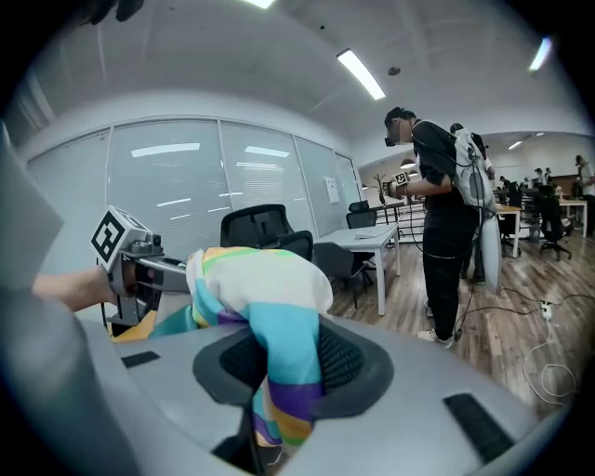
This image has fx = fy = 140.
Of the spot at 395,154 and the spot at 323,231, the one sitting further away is the spot at 395,154.
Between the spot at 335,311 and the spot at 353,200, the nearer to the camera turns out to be the spot at 335,311.
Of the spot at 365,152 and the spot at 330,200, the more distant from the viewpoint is the spot at 365,152.
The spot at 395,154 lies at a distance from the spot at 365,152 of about 0.70 metres.
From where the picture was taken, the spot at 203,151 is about 1.01 metres away.
